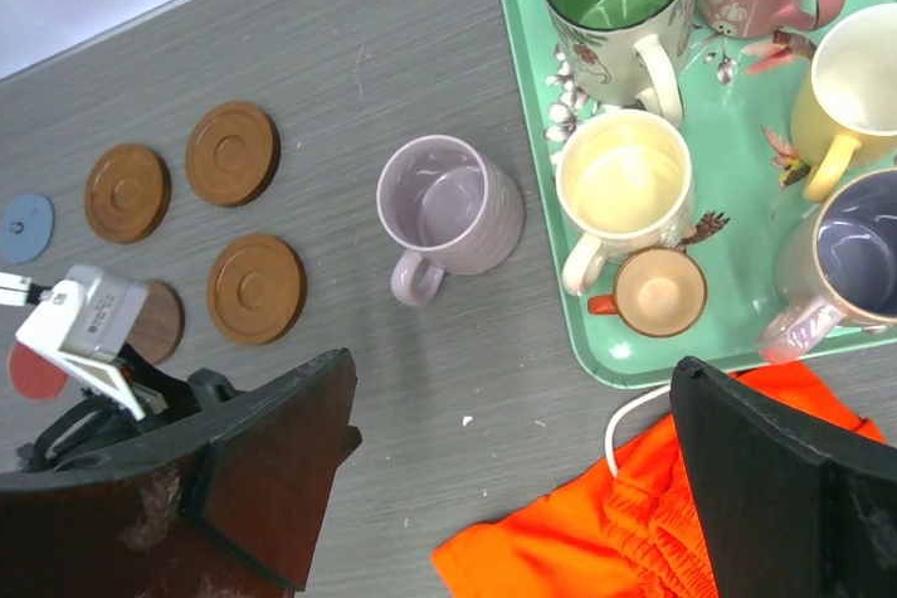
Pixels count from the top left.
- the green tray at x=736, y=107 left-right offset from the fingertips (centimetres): right by 18
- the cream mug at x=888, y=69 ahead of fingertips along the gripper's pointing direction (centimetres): 26
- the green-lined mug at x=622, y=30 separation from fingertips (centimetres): 29
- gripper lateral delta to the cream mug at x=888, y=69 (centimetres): right by 24
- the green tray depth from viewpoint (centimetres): 43
